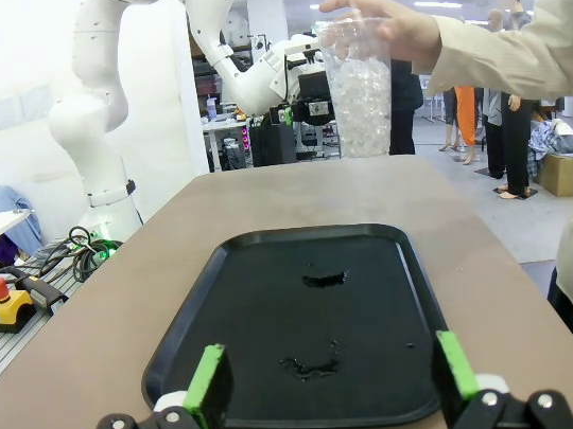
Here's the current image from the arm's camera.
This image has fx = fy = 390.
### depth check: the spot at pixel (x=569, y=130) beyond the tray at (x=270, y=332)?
yes

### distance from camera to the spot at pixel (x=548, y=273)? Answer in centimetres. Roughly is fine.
179

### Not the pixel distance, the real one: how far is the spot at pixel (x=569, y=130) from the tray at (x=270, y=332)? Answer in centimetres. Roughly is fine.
355

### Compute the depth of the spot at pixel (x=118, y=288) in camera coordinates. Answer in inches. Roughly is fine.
18

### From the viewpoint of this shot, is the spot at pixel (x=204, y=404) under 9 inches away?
yes

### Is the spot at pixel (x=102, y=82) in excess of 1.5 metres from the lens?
no

